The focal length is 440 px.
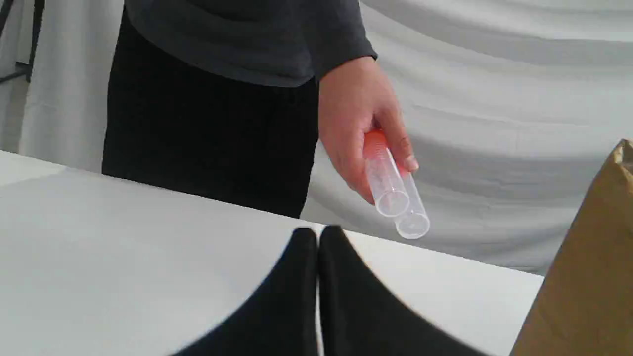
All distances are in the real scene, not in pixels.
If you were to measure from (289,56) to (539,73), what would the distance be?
0.828m

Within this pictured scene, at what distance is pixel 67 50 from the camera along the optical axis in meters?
1.209

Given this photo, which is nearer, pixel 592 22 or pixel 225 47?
pixel 225 47

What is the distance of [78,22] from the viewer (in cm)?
121.0

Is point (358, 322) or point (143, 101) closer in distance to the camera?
point (358, 322)

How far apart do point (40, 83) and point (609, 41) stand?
150.1cm

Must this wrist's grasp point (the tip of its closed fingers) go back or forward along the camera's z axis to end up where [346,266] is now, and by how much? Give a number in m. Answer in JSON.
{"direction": "back", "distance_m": 0.029}

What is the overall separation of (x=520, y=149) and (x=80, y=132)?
49.00 inches

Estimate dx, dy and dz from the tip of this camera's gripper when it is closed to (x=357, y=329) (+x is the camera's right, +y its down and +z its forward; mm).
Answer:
(5, -2, -53)

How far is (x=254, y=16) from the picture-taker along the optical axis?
2.182 feet

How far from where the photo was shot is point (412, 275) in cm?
63.5

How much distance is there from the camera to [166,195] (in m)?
0.705

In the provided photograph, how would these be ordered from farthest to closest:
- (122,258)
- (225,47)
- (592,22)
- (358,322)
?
(592,22), (225,47), (122,258), (358,322)

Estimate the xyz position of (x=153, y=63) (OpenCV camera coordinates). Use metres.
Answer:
(-0.250, -0.140, 0.709)

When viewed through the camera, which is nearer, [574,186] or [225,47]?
[225,47]

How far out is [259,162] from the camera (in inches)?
30.71

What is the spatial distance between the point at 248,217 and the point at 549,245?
105.0 centimetres

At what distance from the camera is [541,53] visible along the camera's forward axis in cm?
119.9

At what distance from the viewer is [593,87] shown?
1198 millimetres

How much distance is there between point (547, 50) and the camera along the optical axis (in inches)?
46.97

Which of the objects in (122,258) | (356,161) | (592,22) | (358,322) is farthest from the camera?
(592,22)

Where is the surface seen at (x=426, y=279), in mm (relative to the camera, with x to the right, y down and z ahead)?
(163, 180, 634)

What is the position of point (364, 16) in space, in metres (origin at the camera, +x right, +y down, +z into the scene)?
(0.146, -0.374, 1.231)

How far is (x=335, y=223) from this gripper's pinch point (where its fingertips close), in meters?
1.273

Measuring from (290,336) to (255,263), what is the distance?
525 millimetres

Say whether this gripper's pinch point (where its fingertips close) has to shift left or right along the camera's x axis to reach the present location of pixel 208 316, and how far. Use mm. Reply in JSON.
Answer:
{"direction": "left", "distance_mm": 107}

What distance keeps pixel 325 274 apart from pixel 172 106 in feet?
2.224
